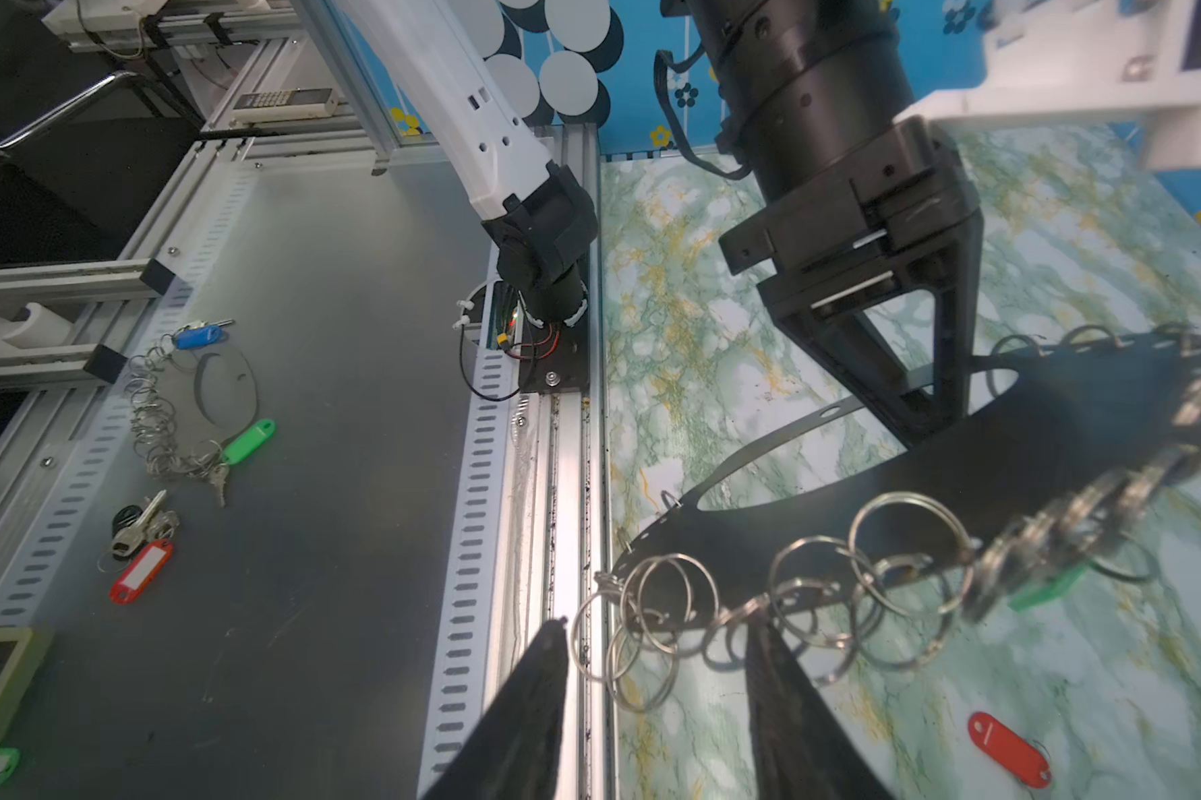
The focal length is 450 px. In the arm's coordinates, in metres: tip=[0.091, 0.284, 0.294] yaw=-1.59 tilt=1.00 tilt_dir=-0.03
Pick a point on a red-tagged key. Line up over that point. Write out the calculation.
Red-tagged key: pixel (993, 736)
Where the gripper would land: (648, 646)
Error right in the picture ≈ 0.238 m
Error up in the picture ≈ -0.043 m
Picture right, in the arm's axes = (cos(yaw), sin(yaw)) = (cos(-1.59), sin(-1.59)) = (-0.019, -1.000)
Picture up, in the arm's axes = (-sin(yaw), cos(yaw)) = (1.000, -0.019)
Move = error right × picture right + error up × picture up = 0.238 × (-0.019, -1.000) + (-0.043) × (1.000, -0.019) = (-0.048, -0.237) m
Goal = tip + move = (0.091, 0.284) + (-0.048, -0.237) = (0.043, 0.047) m
Length of the move = √((-0.048)² + (-0.237)²) = 0.242 m
Lined up before the move (within 0.02 m)? 0.242 ≥ 0.02, so no
